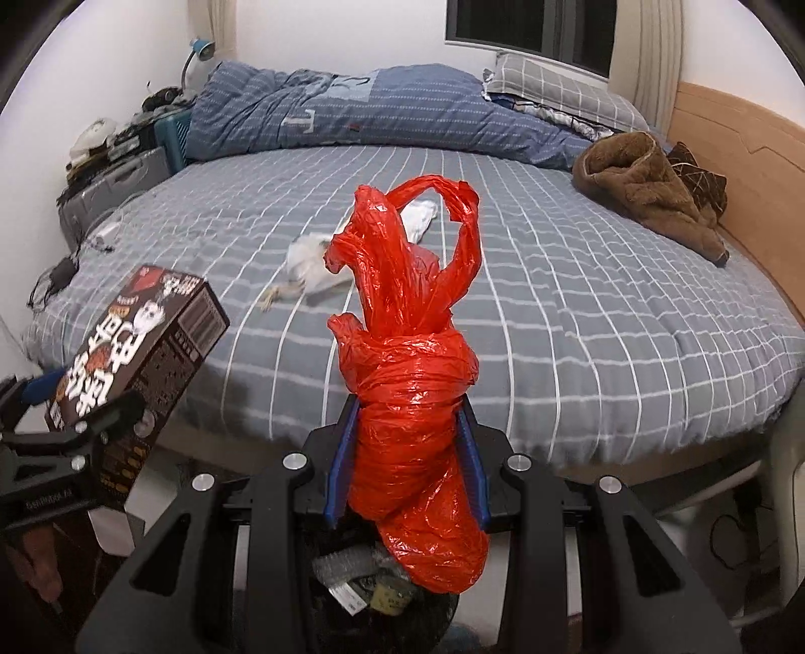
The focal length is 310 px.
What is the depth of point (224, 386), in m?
0.237
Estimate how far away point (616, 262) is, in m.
0.402
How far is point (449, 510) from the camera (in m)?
0.099
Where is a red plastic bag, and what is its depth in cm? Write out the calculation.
Pixel: (409, 369)
Edges: (347, 386), (473, 383)
Apparent size = √((473 - 347)² + (386 - 383)²) = 126 px
Actual size ≈ 4.5 cm
Distance from the camera = focal length × actual size / apparent size = 310 × 4.5 / 126 = 11.1 cm
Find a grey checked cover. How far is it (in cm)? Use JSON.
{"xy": [613, 346], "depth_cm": 27.1}
